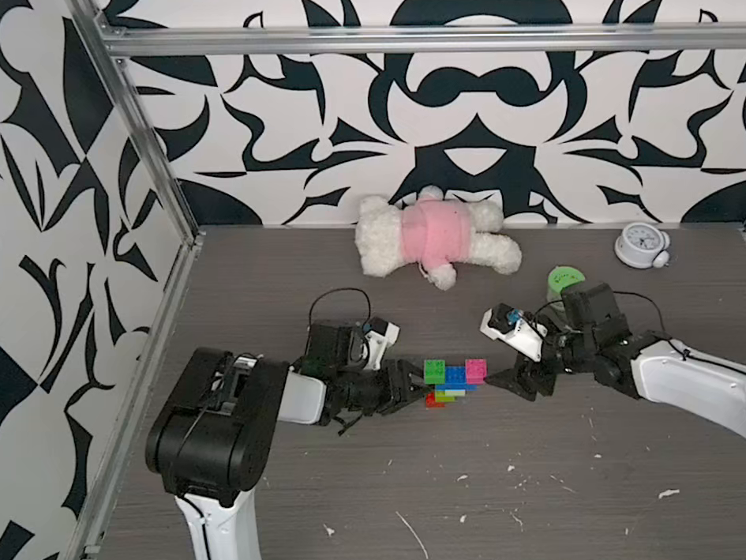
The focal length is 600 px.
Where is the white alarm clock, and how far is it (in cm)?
(641, 244), 116.0 cm
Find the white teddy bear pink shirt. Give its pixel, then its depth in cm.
(435, 231), 109.5 cm
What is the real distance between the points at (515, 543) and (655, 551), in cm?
19.6
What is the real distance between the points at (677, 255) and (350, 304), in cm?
66.8
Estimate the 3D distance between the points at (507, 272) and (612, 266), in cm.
20.8
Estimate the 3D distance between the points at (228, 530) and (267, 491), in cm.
33.9
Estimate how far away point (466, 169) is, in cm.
117.9
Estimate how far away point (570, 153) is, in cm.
115.0
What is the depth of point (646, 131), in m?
1.119
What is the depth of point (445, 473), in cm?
90.7
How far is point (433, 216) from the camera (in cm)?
110.6
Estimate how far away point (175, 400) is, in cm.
55.2
